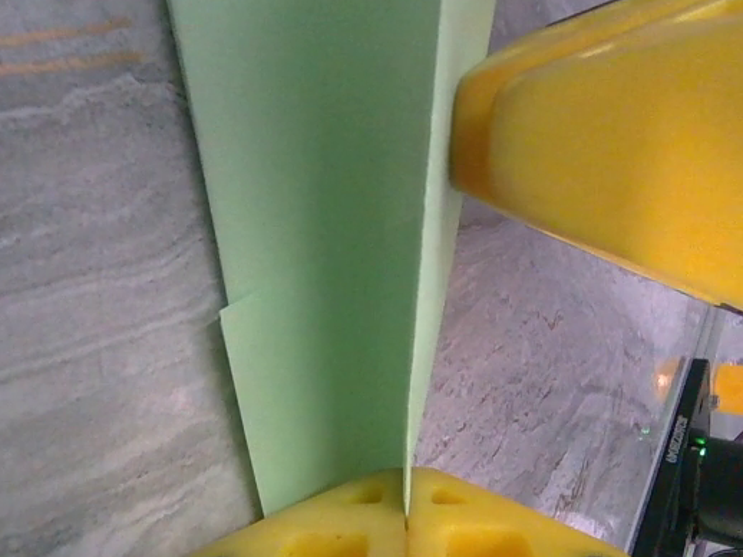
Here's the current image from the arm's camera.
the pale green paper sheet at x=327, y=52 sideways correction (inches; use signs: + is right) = -0.4
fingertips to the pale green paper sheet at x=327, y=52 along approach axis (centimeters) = 1.0
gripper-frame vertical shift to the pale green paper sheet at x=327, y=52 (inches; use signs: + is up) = 2.7
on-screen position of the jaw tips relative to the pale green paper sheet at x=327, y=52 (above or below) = below
